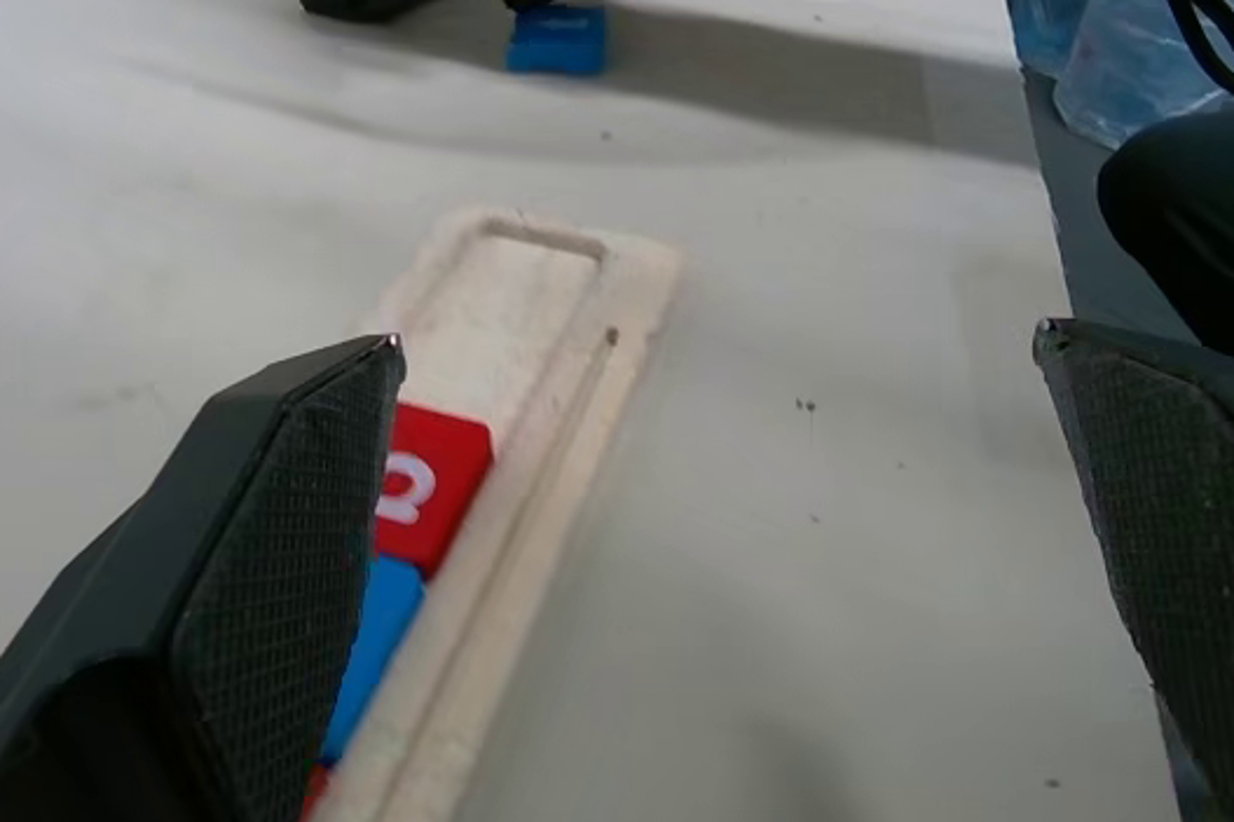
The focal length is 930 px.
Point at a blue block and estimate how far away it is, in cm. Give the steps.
Location: (556, 36)
Endpoints: (509, 40), (605, 40)
Apparent span = 605 - 509 = 96 px
True span: about 3.0 cm
Distance from the camera = focal length * true span / apparent span = 930 * 3.0 / 96 = 29.1 cm
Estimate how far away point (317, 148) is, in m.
0.26
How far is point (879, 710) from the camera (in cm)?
14.5
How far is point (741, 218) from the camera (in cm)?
23.9
